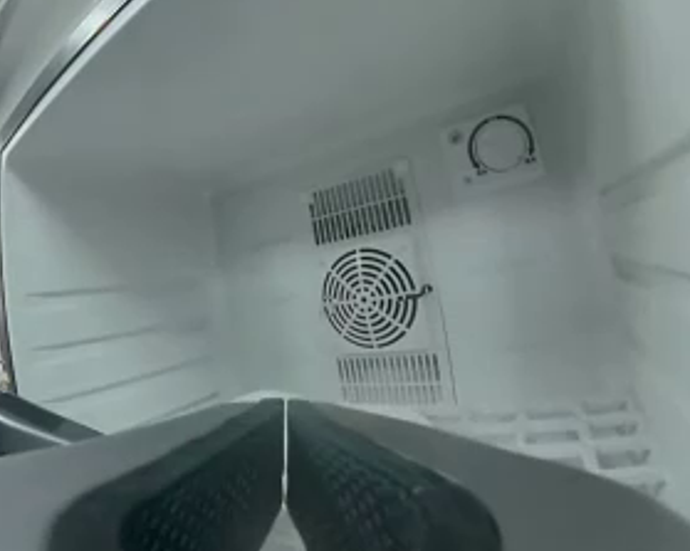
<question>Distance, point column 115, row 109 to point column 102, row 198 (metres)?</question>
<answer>0.119 m</answer>
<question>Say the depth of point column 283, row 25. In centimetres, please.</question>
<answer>14.4 cm</answer>
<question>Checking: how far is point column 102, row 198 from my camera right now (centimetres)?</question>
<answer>27.0 cm</answer>
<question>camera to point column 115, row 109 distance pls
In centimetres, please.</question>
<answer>18.0 cm</answer>
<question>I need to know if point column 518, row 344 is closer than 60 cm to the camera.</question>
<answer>yes</answer>
